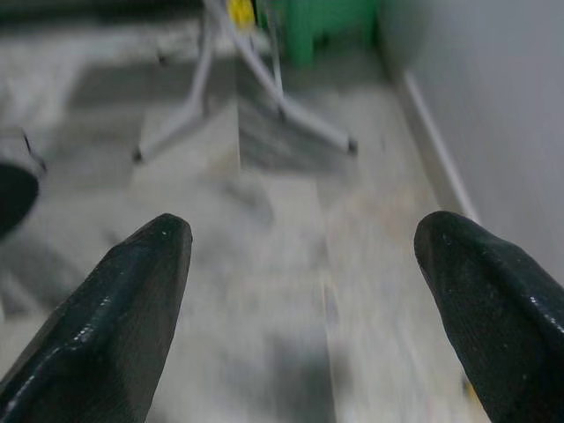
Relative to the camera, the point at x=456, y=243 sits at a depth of 8.0 cm.
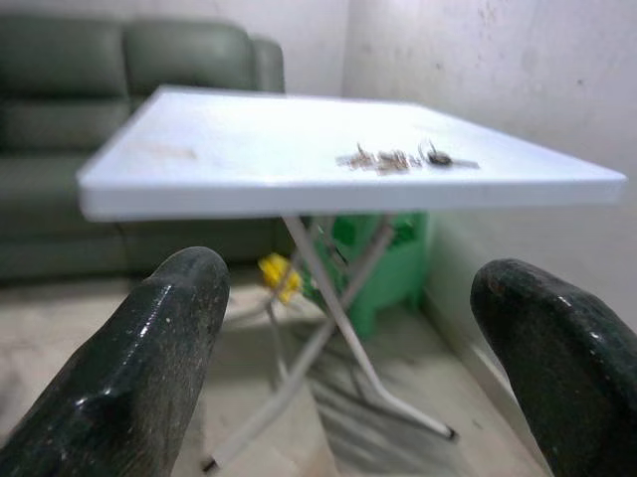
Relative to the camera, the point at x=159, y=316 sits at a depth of 6.8 cm.
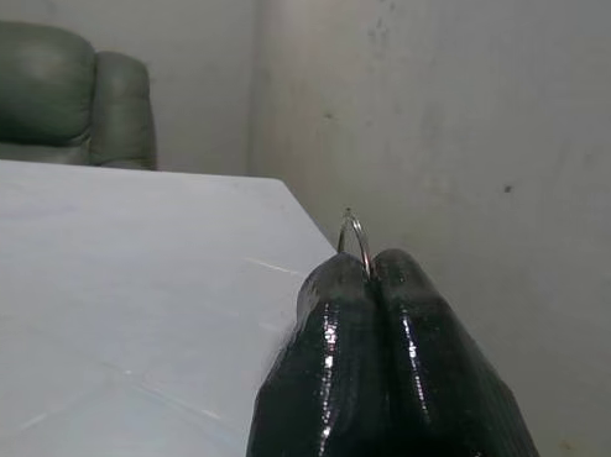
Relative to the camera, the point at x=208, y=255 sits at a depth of 53.9 cm.
